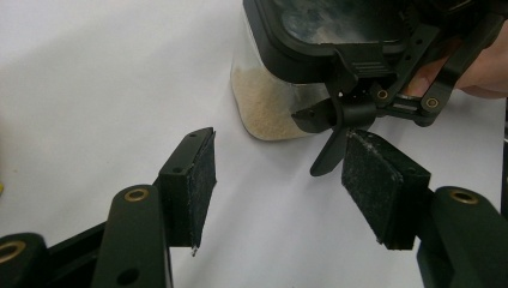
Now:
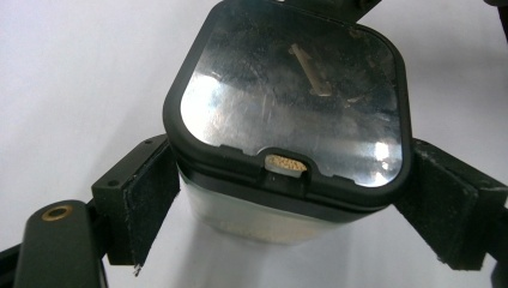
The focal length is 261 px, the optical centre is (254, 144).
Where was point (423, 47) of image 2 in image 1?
hidden
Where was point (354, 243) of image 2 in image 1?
hidden
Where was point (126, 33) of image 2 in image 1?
out of view
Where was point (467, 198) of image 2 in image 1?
on the gripper
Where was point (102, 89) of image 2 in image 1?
out of view
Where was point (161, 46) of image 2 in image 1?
out of view
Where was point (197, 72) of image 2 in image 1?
out of view
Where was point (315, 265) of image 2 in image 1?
hidden
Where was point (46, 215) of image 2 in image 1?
on the gripper
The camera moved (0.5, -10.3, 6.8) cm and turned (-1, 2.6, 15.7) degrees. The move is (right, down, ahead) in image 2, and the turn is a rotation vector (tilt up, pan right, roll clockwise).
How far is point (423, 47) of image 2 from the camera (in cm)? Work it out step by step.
Same point in image 1: hidden, so can't triangulate
Depth ≈ 23.7 cm
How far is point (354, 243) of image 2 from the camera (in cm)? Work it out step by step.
Same point in image 1: hidden, so can't triangulate
Depth ≈ 15.0 cm
